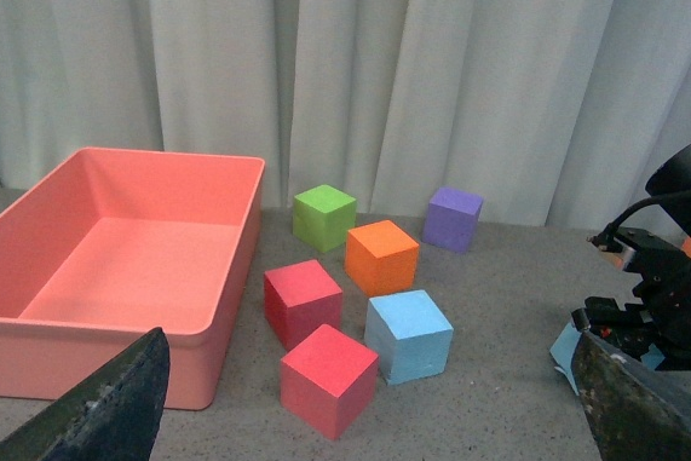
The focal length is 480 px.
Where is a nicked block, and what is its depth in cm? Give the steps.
Pixel: (329, 372)
Opposite edges: (299, 416), (354, 340)
Size in the image = √((354 − 299)² + (416 − 340)²) = 94 px
Real size ≈ 7.9 cm
Distance from the camera = focal length × real size / size in the image = 480 × 7.9 / 94 = 40.3 cm
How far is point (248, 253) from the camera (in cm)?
56.4
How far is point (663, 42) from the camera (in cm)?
58.1
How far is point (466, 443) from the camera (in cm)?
40.1
